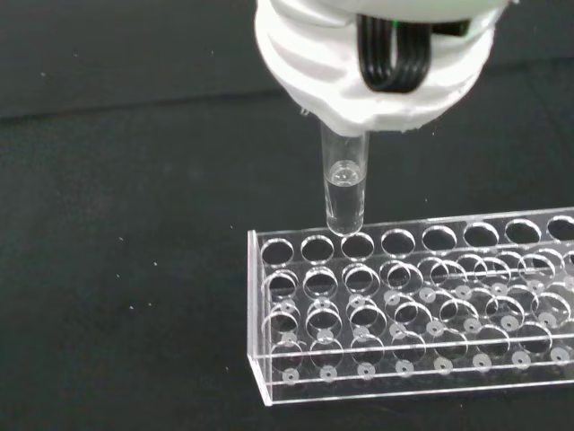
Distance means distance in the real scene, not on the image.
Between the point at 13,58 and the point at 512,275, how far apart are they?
53.3 centimetres

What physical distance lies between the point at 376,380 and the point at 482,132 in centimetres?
24.0

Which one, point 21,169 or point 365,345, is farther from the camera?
point 21,169

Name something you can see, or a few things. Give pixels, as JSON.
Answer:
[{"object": "clear rack", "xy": [404, 315]}, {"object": "clear test tube", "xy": [343, 185]}]

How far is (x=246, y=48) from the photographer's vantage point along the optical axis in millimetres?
567

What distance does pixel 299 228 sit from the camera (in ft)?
1.392

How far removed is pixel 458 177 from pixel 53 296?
324 mm

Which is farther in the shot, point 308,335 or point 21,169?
point 21,169

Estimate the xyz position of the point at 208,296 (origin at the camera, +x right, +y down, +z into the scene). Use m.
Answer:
(-0.058, 0.058, 0.394)

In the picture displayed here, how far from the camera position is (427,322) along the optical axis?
1.190 feet

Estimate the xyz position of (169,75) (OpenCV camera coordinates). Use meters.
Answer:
(-0.120, -0.140, 0.549)

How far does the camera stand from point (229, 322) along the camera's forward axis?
1.247ft

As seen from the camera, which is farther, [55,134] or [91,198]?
[55,134]

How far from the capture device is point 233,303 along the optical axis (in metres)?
0.389

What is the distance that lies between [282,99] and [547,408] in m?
0.333

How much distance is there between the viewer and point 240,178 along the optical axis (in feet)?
1.509

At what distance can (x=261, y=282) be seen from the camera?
33.9cm

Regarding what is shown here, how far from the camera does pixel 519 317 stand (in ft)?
1.186
